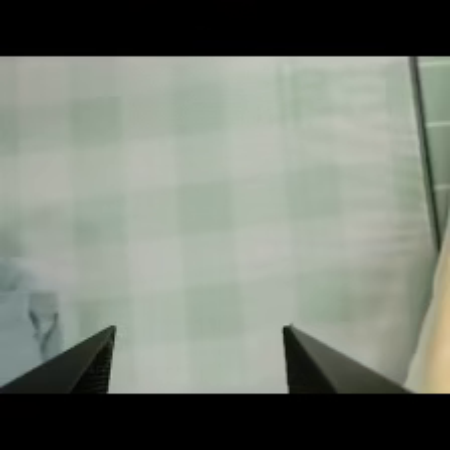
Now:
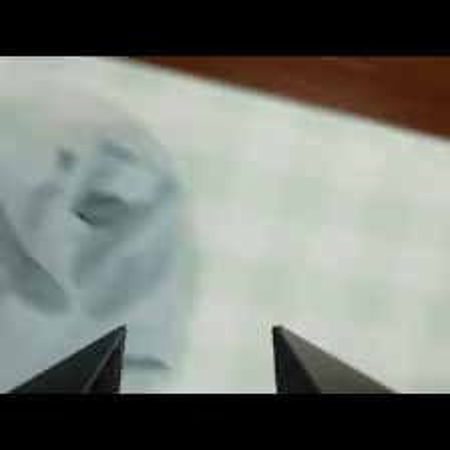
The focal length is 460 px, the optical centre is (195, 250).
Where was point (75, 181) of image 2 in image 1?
out of view
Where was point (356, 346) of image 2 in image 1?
[220, 259]
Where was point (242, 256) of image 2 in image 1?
[66, 202]
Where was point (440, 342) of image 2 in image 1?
[317, 227]
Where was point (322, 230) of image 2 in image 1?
[143, 149]
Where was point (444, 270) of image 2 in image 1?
[296, 147]
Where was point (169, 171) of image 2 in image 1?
out of view
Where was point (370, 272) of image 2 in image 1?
[211, 176]
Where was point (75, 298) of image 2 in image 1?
out of view
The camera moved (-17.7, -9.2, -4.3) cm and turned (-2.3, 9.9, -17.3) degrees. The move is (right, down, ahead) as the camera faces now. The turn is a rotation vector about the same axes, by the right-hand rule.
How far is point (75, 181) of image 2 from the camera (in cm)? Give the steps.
Same point in image 1: out of view, so can't triangulate
Estimated depth ≈ 35.1 cm
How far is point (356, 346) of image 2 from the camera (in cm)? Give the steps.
Same point in image 1: (220, 259)
Lens distortion: small
With the camera's turn undone = (220, 259) rotated by (2.3, -9.9, 17.3) degrees = (140, 236)
Disparity in x = 140 − 356 = -216 px
Pixels from centre = 140 − 195 = -55 px
Depth = (focal length × move right − pixels from centre × move ahead) ÷ disparity = (460 × (-17.7) − (-55) × (-4.3)) ÷ (-216) = (-8142 − 236.5) ÷ (-216) = -8378.5 ÷ (-216) = 38.8 cm
